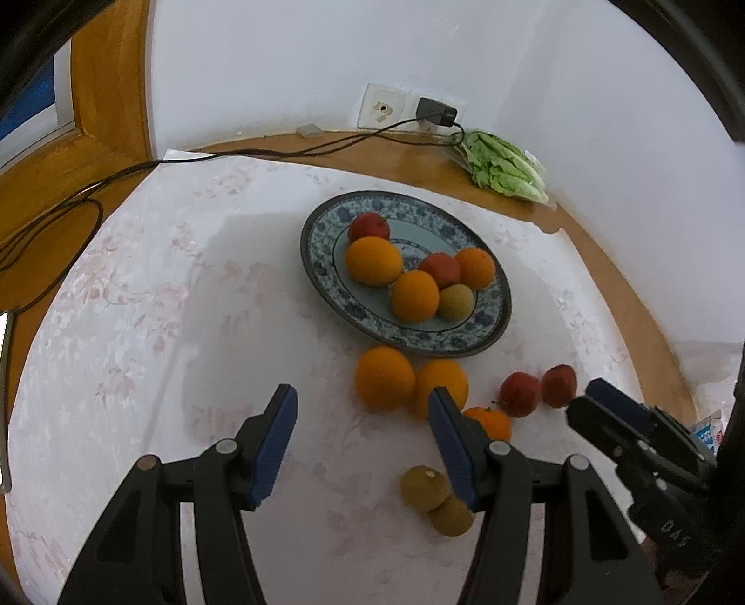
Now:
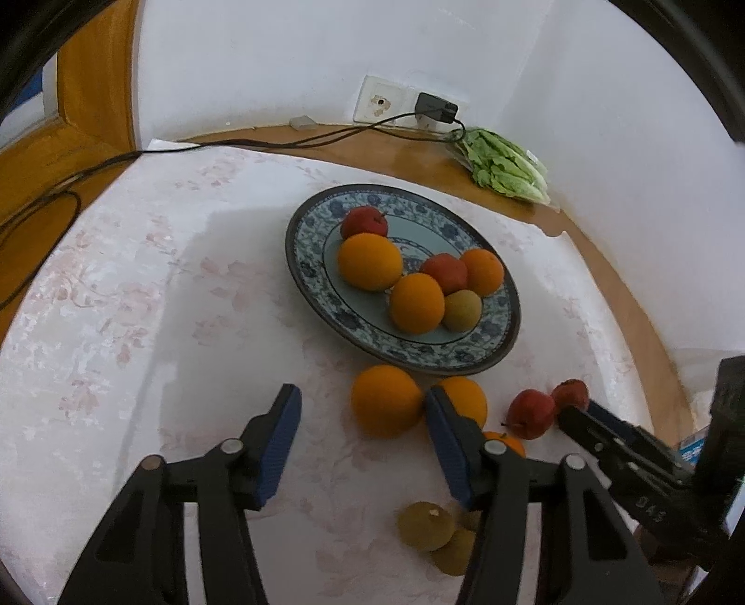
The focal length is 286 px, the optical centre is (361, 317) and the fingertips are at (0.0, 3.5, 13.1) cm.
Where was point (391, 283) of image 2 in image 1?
[392, 279]
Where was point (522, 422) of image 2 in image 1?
[511, 400]
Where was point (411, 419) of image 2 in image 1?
[409, 392]
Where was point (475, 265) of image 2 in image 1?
[468, 263]
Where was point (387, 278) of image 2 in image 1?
[388, 275]
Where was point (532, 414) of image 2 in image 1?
[519, 393]
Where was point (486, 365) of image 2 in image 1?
[477, 349]
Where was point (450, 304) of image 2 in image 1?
[445, 297]
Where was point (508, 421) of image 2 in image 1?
[498, 400]
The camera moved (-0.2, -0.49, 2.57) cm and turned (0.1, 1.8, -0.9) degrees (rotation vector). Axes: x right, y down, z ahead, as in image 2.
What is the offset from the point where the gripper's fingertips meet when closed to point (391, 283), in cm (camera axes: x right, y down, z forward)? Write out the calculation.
Match in image 1: (392, 279)
Lens distortion: small
Corrected for the turn = (392, 279) rotated by (-0.1, -1.8, 0.9) degrees = (384, 280)
Shift in x = 384 - 391 = -7 px, too small to triangulate
Depth by eye: about 16.2 cm
Right of the camera = (x - centre x) * depth / focal length = (391 - 361) * 16.2 / 286 = 1.7 cm
Down from the camera = (y - centre y) * depth / focal length = (283 - 317) * 16.2 / 286 = -1.9 cm
From the fingertips = (right, down, depth) - fingertips = (1.7, -1.9, 16.2) - (0.0, 3.5, 13.1) = (1.7, -5.4, 3.1) cm
Between the fingers? no
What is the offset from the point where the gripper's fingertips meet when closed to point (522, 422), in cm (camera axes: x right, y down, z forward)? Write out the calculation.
Match in image 1: (511, 400)
Lens distortion: too large to triangulate
Depth by eye: about 13.7 cm
Right of the camera: about 9.2 cm
Down from the camera: about 6.0 cm
From the fingertips = (right, down, depth) - fingertips = (9.2, 6.0, 13.7) - (0.0, 3.5, 13.1) = (9.2, 2.5, 0.6) cm
Between the fingers? no
